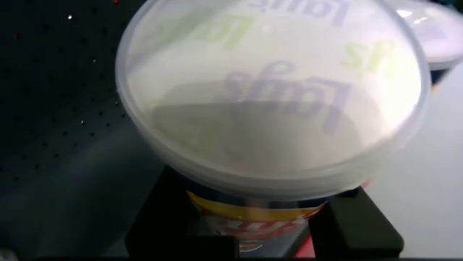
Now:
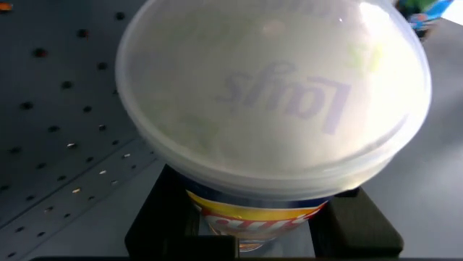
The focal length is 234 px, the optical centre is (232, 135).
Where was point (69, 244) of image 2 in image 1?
[113, 140]
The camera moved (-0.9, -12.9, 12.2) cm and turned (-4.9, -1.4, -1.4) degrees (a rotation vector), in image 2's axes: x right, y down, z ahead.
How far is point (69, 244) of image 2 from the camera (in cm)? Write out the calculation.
Same point in image 1: (113, 140)
Lens distortion: small
Corrected for the turn = (113, 140) rotated by (4.9, 1.4, 1.4) degrees = (120, 117)
Parallax in y = 117 - 244 = -127 px
Pixels from centre = 117 - 135 = -18 px
Depth = (focal length · move down - pixels from centre · move ahead) / parallax = (234 · (-12.9) - (-18) · 12.2) / (-127) = (-3018.6 - (-219.6)) / (-127) = -2799 / (-127) = 22.0 cm
